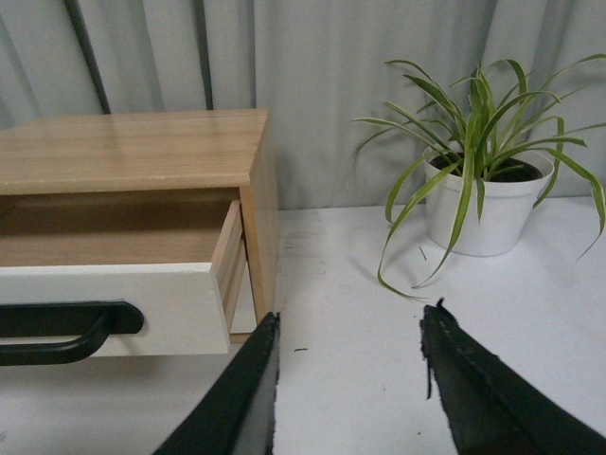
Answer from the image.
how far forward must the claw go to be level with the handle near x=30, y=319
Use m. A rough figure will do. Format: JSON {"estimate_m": 0.11}
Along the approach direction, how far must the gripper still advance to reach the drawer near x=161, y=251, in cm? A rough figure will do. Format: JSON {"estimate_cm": 24}
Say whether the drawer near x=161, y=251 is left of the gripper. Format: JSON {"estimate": true}
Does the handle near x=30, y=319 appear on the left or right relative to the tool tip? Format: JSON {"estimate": "left"}
